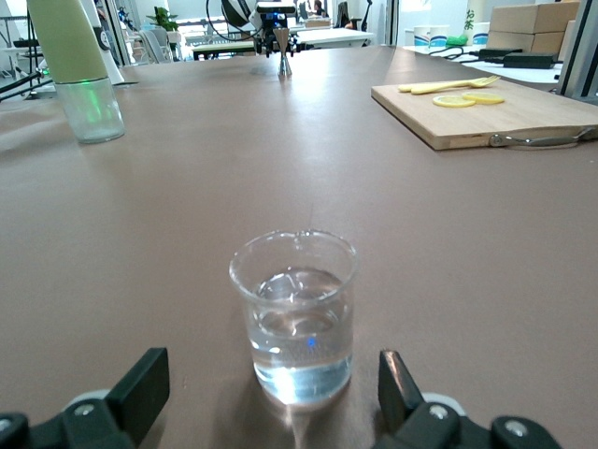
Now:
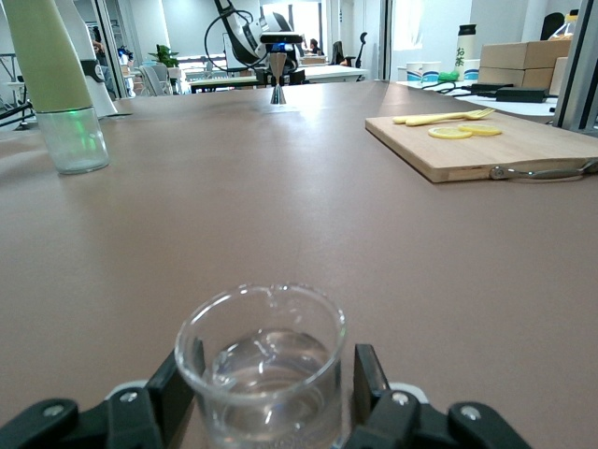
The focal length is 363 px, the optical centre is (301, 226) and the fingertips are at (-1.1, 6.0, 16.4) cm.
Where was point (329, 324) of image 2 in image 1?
[344, 261]
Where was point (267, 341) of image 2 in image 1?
[296, 278]
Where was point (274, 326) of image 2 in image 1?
[300, 265]
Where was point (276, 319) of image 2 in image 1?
[301, 259]
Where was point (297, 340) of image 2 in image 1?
[319, 279]
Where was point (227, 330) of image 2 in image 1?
[264, 267]
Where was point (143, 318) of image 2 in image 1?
[176, 273]
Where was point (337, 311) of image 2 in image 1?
[351, 249]
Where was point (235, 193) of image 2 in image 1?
[249, 160]
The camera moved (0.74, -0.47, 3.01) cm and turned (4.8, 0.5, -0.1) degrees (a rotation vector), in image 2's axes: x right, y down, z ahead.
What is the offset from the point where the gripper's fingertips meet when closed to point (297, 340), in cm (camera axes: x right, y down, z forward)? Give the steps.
Same point in image 1: (319, 279)
Lens distortion: small
Corrected for the turn = (319, 279) rotated by (-4.8, -0.5, 0.1) degrees = (316, 311)
Parallax in y = 311 − 340 = -29 px
Pixels from centre = 311 − 226 = 85 px
Depth = (focal length × move down − pixels from centre × move ahead) ÷ parallax = (363 × (-0.47) − 85 × 3.01) ÷ (-29) = (-170.61 − 255.85) ÷ (-29) = -426.46 ÷ (-29) = 14.7 cm
Right of the camera = (x − centre x) × depth ÷ focal length = (297 − 301) × 14.7 ÷ 363 = -0.2 cm
Down from the camera = (y − centre y) × depth ÷ focal length = (340 − 226) × 14.7 ÷ 363 = 4.6 cm
Offset = (right, down, depth) − fingertips = (-0.2, 4.6, 14.7) − (-1.1, 6.0, 16.4) = (0.9, -1.4, -1.7) cm
Would closing now pinch that exact spot? maybe
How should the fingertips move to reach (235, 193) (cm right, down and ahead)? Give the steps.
Same point in image 1: (249, 160)
Lens distortion: small
Corrected for the turn = (249, 160) rotated by (-4.8, -0.5, 0.1) degrees = (246, 191)
Parallax in x = 246 − 235 = 11 px
Pixels from centre = 246 − 301 = -55 px
Depth = (focal length × move right − pixels from centre × move ahead) ÷ parallax = (363 × 0.74 − (-55) × 3.01) ÷ 11 = (268.62 − (-165.55)) ÷ 11 = 434.17 ÷ 11 = 39.5 cm
Right of the camera = (x − centre x) × depth ÷ focal length = (235 − 301) × 39.5 ÷ 363 = -7.2 cm
Down from the camera = (y − centre y) × depth ÷ focal length = (193 − 226) × 39.5 ÷ 363 = -3.6 cm
Offset = (right, down, depth) − fingertips = (-7.2, -3.6, 39.5) − (-1.1, 6.0, 16.4) = (-6.1, -9.6, 23.1) cm
Would closing now pinch that exact spot? no
